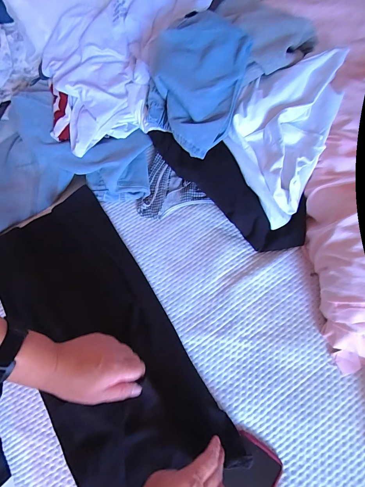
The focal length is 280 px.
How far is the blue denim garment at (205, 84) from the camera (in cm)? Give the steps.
Edges: (214, 12), (176, 141)
True span: about 24.9 cm
Span in pixels = sqrt((214 - 176)^2 + (141 - 12)^2) = 134 px
Depth = focal length * true span / span in pixels = 280 * 24.9 / 134 = 52.0 cm
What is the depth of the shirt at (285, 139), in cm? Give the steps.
Edges: (337, 48), (271, 229)
True span: about 35.9 cm
Span in pixels = sqrt((337 - 271)^2 + (229 - 48)^2) = 193 px
Depth = focal length * true span / span in pixels = 280 * 35.9 / 193 = 52.1 cm
